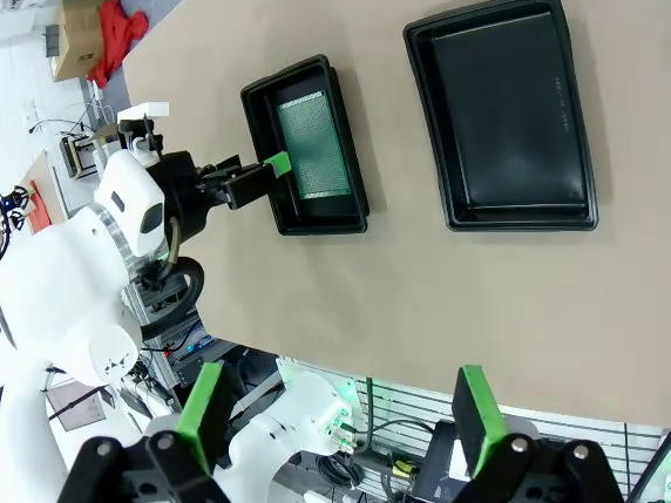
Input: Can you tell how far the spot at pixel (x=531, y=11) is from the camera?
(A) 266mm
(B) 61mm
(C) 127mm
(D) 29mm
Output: (A)
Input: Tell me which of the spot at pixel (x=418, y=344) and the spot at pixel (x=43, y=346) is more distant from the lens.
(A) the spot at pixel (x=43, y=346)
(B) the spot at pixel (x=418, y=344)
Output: (B)
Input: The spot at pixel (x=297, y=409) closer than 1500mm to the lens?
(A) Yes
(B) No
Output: (A)
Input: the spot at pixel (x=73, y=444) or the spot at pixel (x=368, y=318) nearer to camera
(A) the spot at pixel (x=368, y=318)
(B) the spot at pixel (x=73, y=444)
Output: (A)
